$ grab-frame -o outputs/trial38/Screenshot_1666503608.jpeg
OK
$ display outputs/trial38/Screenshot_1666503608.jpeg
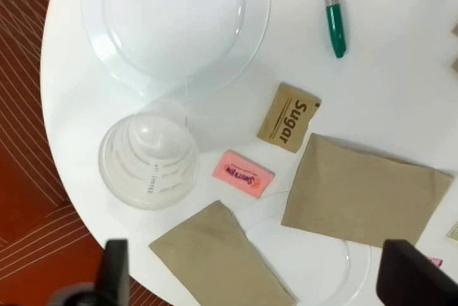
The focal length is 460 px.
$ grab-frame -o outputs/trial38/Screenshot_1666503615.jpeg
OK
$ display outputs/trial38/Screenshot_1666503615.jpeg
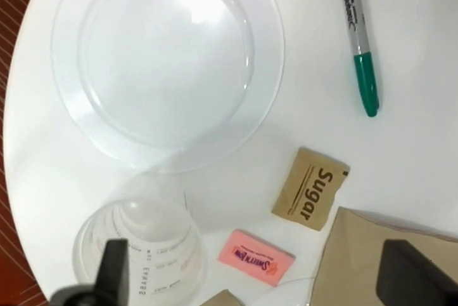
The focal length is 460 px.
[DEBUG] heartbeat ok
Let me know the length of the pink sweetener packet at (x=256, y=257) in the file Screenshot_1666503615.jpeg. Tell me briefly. 6.2 centimeters or so.
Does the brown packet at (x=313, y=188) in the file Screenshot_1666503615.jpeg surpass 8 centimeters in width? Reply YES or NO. NO.
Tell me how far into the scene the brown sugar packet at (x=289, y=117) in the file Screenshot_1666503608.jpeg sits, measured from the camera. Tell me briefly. 49.4 centimeters or so.
